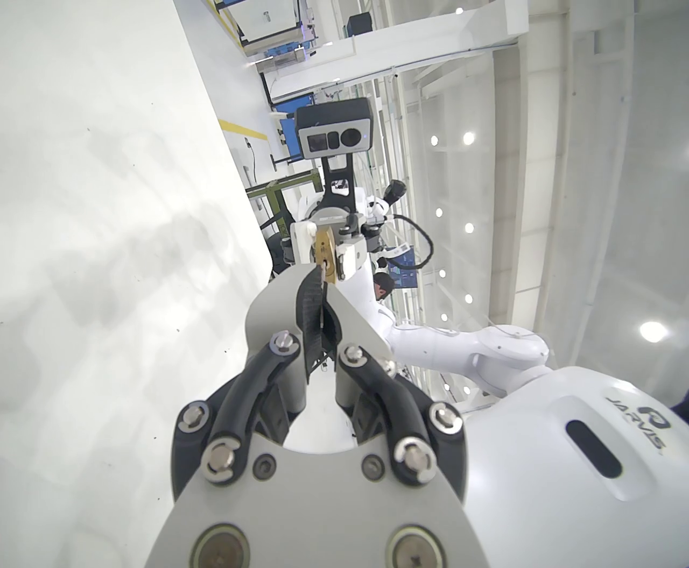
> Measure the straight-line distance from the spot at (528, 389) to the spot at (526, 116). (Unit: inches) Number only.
147.6
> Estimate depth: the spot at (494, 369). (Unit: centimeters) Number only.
49.0
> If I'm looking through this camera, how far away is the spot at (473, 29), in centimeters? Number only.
294.4
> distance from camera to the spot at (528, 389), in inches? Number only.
14.1
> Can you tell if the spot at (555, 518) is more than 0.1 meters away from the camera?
yep
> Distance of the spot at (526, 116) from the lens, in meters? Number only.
2.751
